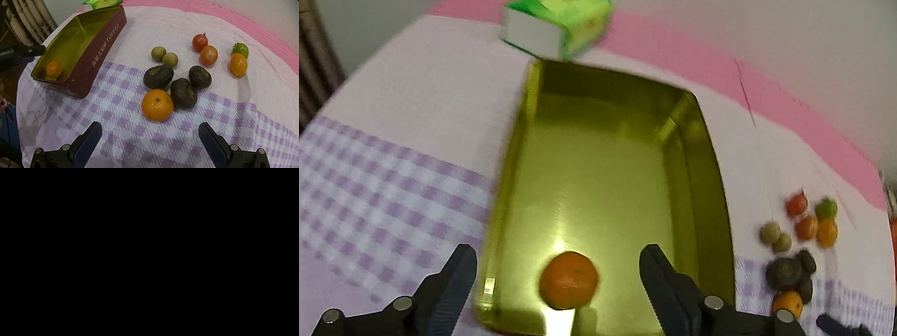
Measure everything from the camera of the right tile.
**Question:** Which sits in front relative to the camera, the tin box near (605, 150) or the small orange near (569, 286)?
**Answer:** the small orange

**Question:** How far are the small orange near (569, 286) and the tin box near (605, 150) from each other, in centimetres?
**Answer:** ~13.9 centimetres

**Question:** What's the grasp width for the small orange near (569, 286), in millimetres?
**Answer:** 38 millimetres

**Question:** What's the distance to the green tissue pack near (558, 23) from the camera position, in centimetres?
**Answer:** About 27.2 centimetres.

